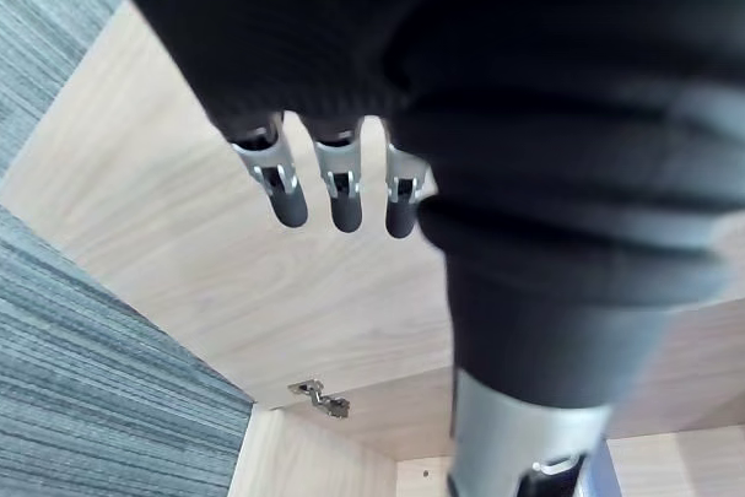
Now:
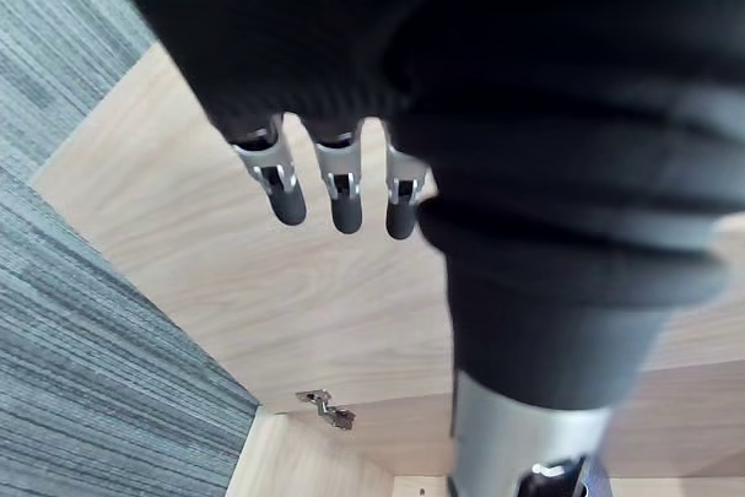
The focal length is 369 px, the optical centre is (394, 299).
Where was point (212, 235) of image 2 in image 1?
[182, 230]
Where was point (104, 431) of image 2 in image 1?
[97, 441]
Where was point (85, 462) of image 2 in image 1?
[80, 472]
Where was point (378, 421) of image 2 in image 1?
[373, 405]
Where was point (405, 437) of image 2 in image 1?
[402, 419]
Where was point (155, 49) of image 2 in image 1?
[100, 44]
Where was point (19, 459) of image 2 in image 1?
[12, 476]
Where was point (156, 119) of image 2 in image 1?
[109, 114]
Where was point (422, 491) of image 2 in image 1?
[426, 473]
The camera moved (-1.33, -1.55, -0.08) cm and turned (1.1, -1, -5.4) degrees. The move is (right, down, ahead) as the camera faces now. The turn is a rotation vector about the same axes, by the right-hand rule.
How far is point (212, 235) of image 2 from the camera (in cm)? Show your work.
In image 1: (182, 230)
Lens distortion: small
Without the rotation = (182, 230) rotated by (-1.1, 1, 5.4) degrees = (198, 219)
Shift in y = 219 − 235 = -16 px
Pixels from centre = 219 − 299 = -80 px
Depth = (focal length × move down − pixels from centre × move ahead) ÷ shift = (369 × (-1.55) − (-80) × (-0.08)) ÷ (-16) = (-571.95 − 6.4) ÷ (-16) = -578.35 ÷ (-16) = 36.1 cm
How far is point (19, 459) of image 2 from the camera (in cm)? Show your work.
In image 1: (12, 476)
Lens distortion: too large to triangulate
Depth by eye ≈ 38.4 cm
